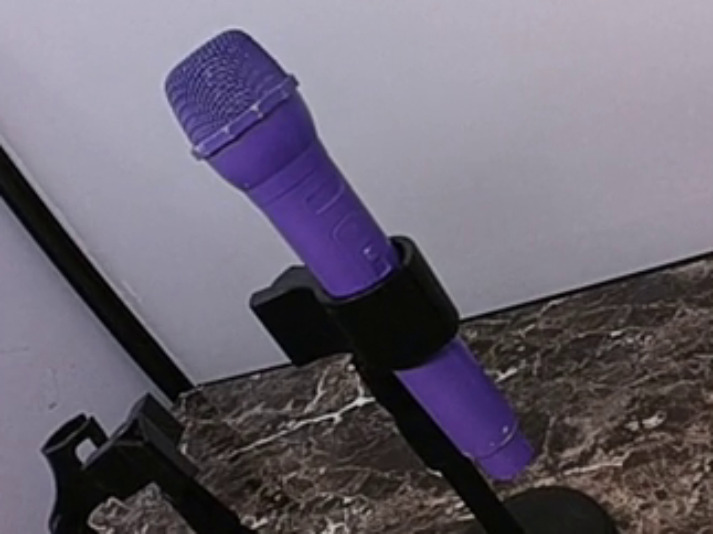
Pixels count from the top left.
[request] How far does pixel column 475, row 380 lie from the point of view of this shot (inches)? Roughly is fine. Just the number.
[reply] 13
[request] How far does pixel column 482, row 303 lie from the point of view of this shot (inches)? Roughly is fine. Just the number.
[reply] 29
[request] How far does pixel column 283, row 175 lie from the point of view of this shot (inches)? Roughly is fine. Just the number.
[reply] 11
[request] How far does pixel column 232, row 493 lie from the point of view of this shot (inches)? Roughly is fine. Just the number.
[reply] 27
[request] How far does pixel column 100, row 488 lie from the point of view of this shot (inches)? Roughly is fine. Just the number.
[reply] 13
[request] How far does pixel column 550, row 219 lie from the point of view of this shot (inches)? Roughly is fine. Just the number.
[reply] 25
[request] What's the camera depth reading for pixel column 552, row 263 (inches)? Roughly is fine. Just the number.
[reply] 27
